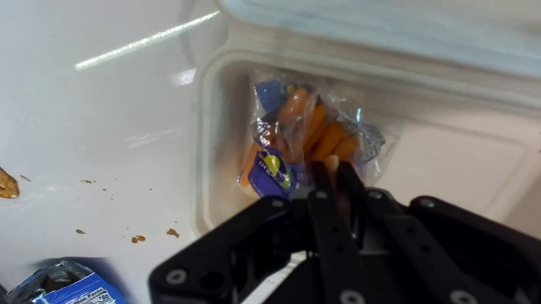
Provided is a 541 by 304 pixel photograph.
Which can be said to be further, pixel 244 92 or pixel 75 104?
pixel 75 104

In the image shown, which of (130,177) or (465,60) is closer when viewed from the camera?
(465,60)

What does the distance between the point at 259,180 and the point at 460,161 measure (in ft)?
0.44

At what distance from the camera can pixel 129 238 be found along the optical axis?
326mm

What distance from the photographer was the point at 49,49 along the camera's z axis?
218 millimetres

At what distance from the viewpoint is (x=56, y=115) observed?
251mm

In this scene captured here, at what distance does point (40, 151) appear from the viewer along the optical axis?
0.28m

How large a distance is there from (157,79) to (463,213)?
19.6 cm

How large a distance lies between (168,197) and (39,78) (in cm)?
13.5

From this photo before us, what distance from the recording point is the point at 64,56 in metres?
0.22

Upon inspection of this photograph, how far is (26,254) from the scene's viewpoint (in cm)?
38.3

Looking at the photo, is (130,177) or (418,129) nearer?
(418,129)

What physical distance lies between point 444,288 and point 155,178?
24.3cm

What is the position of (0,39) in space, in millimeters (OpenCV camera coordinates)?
(-194, -81, 221)

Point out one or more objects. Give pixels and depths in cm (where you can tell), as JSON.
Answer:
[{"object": "blue packet", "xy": [80, 291]}, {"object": "carrot", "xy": [332, 160], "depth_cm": 16.9}]

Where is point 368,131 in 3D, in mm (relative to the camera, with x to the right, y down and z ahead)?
(60, -14, 194)

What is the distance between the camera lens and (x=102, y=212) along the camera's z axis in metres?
0.31

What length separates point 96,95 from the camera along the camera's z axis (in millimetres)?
233
